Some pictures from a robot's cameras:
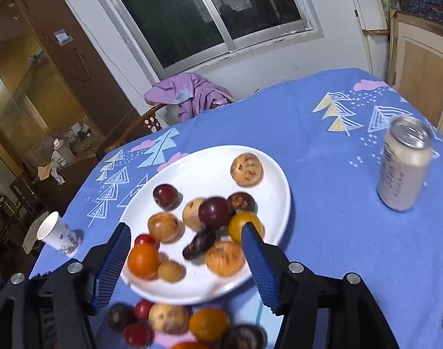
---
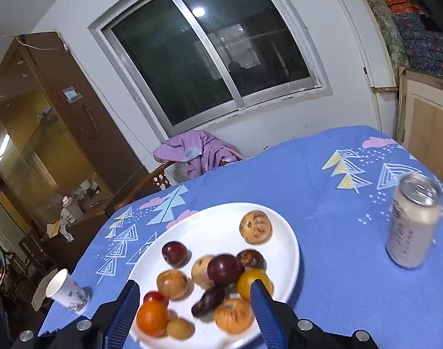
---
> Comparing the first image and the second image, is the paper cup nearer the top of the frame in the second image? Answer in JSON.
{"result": "no"}
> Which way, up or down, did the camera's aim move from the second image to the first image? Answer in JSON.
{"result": "down"}
